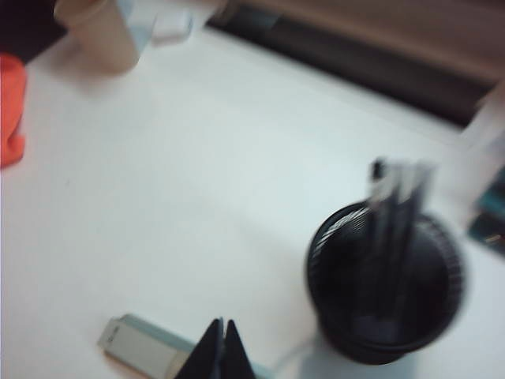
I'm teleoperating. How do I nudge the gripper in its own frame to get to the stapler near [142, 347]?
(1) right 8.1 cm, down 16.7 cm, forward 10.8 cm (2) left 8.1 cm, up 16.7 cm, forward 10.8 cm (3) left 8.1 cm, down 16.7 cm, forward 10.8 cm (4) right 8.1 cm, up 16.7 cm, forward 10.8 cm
3

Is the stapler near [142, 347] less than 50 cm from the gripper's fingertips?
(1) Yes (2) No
1

